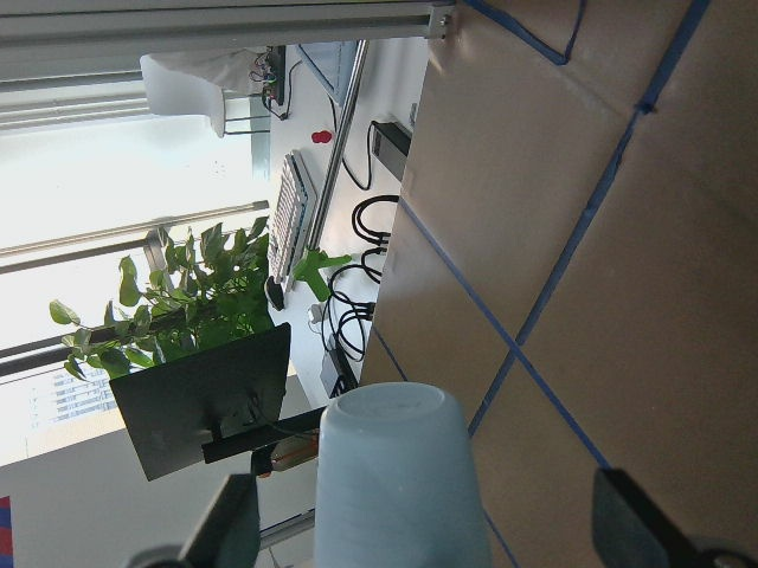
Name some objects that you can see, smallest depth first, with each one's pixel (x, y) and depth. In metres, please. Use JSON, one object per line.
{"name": "black power adapter", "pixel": [391, 141], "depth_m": 0.744}
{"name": "red object", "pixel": [325, 136], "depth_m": 0.980}
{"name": "black computer monitor", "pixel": [169, 411], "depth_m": 1.030}
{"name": "computer keyboard", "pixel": [295, 206], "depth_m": 1.155}
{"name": "black power adapter", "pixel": [338, 378], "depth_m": 1.206}

